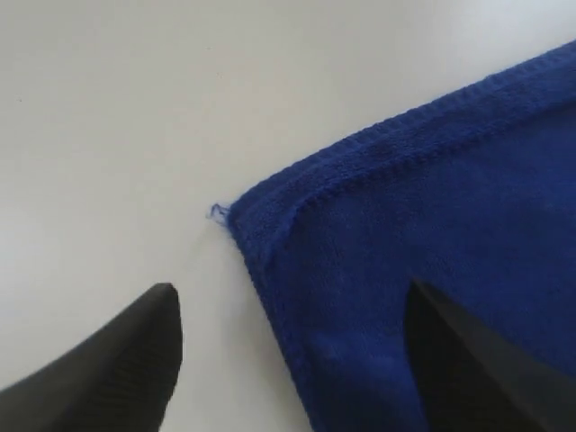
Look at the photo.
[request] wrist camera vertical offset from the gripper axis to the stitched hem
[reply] up 3.8 cm
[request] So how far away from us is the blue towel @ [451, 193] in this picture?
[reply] 15.4 cm
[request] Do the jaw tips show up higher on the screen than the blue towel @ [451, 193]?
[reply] no
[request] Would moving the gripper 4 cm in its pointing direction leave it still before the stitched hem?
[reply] yes
